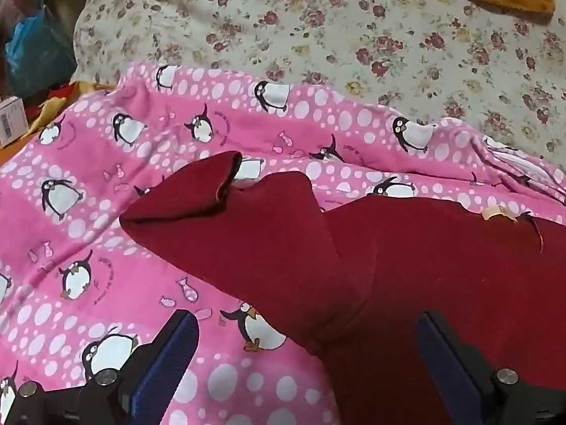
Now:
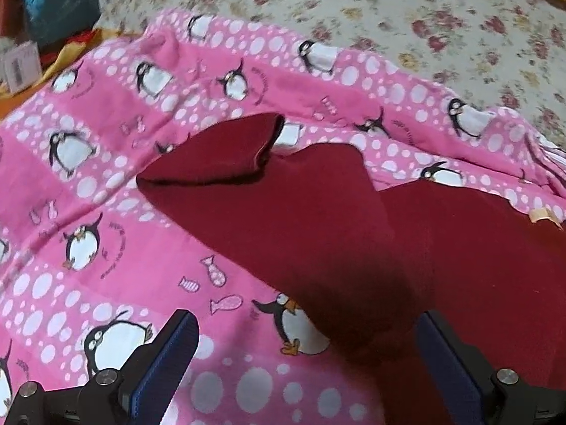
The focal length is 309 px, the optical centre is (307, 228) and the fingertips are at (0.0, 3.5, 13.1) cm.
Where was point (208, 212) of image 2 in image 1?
[182, 242]
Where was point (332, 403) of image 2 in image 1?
[289, 389]
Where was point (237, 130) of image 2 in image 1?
[202, 170]
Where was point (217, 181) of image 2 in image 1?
[188, 216]
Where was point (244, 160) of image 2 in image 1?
[209, 195]
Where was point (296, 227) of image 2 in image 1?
[251, 246]
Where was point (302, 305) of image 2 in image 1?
[261, 311]
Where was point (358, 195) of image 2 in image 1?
[305, 216]
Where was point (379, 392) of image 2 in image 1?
[329, 377]
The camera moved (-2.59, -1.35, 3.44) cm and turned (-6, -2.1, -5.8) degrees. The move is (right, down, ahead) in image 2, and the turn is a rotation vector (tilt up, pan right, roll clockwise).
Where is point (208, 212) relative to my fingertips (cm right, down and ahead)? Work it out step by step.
In image 1: (182, 242)
Lens distortion: small
Corrected for the turn = (182, 242) rotated by (6, 2.1, 5.8) degrees = (196, 198)
Parallax in y = 198 - 212 = -14 px
Pixels from centre = 198 - 228 = -30 px
Depth = (focal length · move down - pixels from centre · move ahead) / parallax = (309 · (-1.35) - (-30) · 3.44) / (-14) = (-417.15 - (-103.2)) / (-14) = -313.95 / (-14) = 22.4 cm
Right of the camera ≈ -7.4 cm
Down from the camera ≈ -1.2 cm
From the fingertips = (right, down, depth) - fingertips = (-7.4, -1.2, 22.4) - (0.0, 3.5, 13.1) = (-7.4, -4.7, 9.3) cm
Between the fingers? no
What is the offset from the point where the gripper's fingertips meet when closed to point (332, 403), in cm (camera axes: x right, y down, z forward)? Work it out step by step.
In image 1: (289, 389)
Lens distortion: too large to triangulate
Depth ≈ 13.9 cm
Right of the camera ≈ 1.3 cm
Down from the camera ≈ 8.9 cm
From the fingertips = (right, down, depth) - fingertips = (1.3, 8.9, 13.9) - (0.0, 3.5, 13.1) = (1.3, 5.4, 0.8) cm
Between the fingers? no
